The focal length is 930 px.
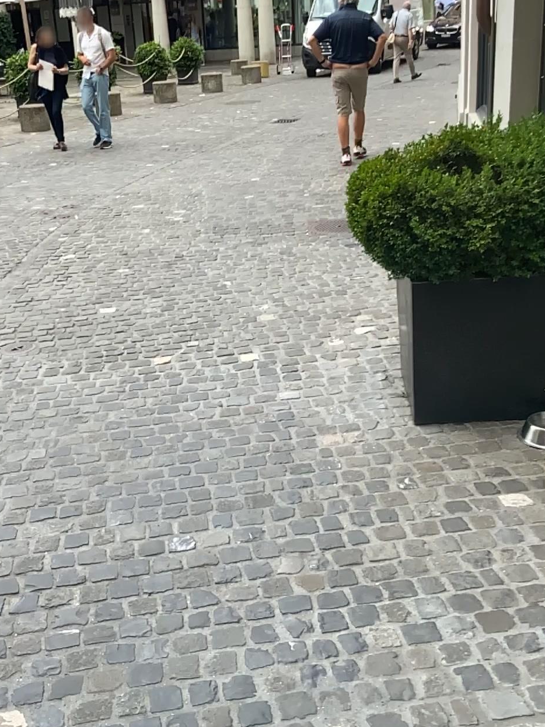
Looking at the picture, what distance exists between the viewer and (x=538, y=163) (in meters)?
3.38

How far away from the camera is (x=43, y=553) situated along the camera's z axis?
303 cm

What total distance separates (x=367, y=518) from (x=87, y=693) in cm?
112

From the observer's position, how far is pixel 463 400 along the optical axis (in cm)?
371

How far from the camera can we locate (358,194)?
3586 mm

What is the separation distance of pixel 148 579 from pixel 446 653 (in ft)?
3.05

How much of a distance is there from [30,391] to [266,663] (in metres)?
2.42

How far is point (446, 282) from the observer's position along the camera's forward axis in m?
3.56

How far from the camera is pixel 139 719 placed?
2.25 metres

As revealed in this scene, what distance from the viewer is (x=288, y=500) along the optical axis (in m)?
3.24

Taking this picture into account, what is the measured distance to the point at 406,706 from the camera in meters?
2.24

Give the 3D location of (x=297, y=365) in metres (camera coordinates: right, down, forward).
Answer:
(0.12, 0.01, 4.46)

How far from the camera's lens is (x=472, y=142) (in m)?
3.61

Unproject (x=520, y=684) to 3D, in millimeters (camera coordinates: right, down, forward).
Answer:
(599, 777, 2280)

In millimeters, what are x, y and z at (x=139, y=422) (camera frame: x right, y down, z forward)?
(-570, 252, 3987)

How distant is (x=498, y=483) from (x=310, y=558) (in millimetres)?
772

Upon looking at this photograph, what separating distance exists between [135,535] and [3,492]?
68 centimetres
